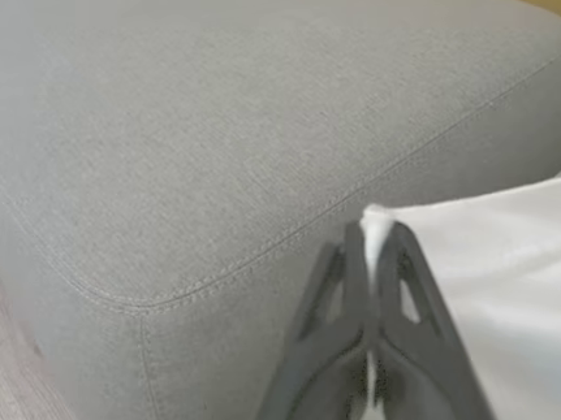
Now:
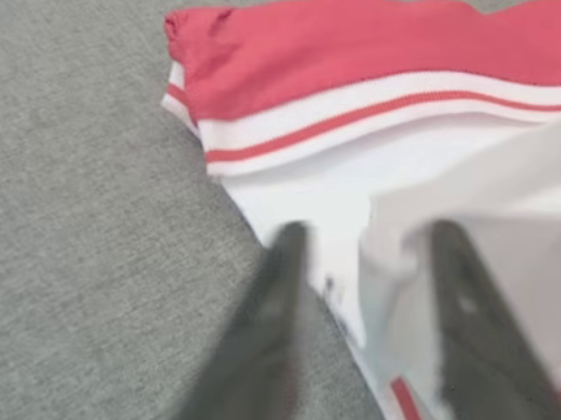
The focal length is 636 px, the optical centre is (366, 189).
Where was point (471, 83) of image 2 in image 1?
out of view
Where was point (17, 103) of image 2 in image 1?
out of view
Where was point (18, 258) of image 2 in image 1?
out of view
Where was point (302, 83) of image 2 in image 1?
out of view
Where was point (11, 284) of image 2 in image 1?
out of view
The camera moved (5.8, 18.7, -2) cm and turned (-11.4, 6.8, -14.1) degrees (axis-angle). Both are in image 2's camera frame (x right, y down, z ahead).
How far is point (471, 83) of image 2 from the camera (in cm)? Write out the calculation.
Same point in image 1: out of view, so can't triangulate
Depth ≈ 18.6 cm
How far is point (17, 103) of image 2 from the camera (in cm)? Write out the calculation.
Same point in image 1: out of view, so can't triangulate
Depth ≈ 19.8 cm
